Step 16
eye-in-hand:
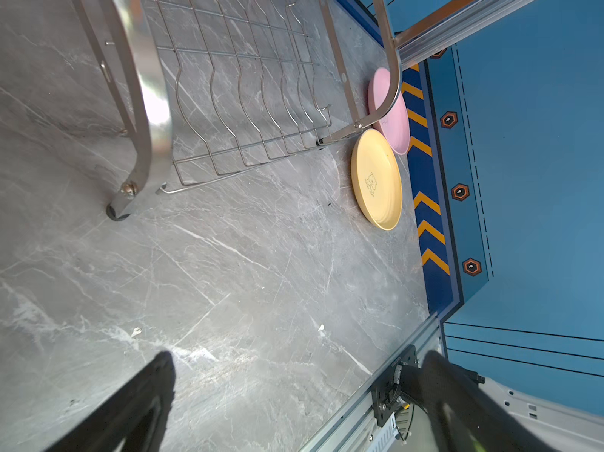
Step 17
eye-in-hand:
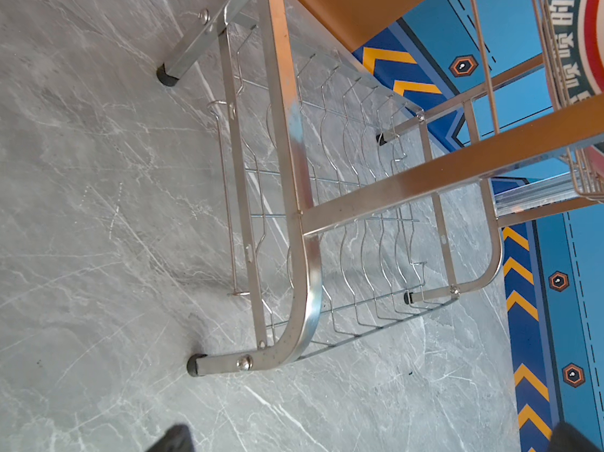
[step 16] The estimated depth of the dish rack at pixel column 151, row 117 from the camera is 10.7 cm.
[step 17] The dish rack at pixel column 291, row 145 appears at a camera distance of 20.9 cm.
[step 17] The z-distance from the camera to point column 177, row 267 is 31.3 cm.
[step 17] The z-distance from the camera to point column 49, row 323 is 25.6 cm.
